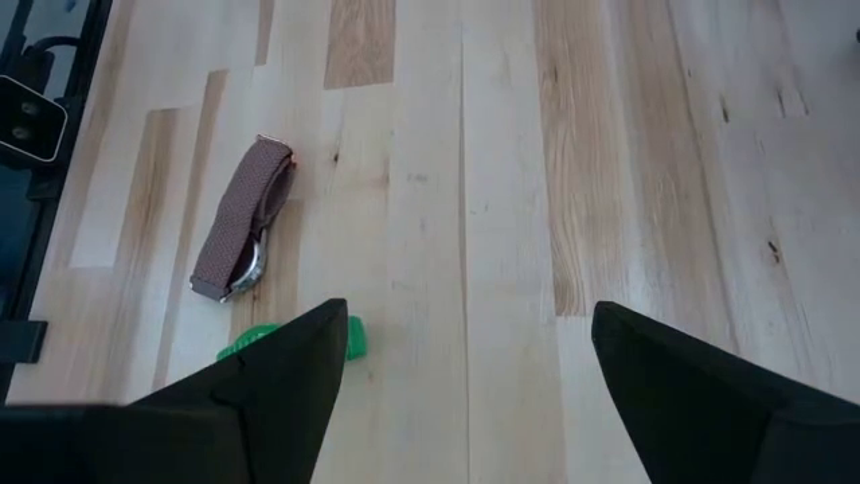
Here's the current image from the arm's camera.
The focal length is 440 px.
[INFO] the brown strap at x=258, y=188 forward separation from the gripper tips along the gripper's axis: 13.8 cm.
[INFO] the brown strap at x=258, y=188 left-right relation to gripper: Left.
